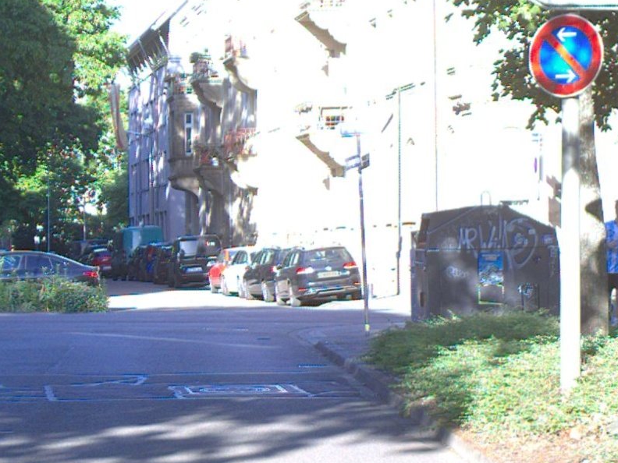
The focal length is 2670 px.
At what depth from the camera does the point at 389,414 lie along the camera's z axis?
78.9 feet

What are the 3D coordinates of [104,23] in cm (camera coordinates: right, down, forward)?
(-607, -612, 7918)

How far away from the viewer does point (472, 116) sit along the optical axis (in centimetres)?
6407

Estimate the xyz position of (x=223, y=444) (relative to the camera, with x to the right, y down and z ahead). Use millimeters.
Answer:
(-654, 1631, 20522)

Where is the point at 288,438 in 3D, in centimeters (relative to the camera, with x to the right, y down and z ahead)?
(-16, 161, 2093)

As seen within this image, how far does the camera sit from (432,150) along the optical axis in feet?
225

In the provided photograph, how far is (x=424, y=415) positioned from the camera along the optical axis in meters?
23.5

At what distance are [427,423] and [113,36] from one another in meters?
57.4

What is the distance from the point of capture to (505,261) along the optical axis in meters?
32.3

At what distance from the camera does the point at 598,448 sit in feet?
59.3

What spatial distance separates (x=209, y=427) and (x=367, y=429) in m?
1.32

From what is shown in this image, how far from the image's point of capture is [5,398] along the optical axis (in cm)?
2604

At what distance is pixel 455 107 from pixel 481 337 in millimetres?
38596

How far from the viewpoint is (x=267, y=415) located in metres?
23.8

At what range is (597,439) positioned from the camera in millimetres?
18360
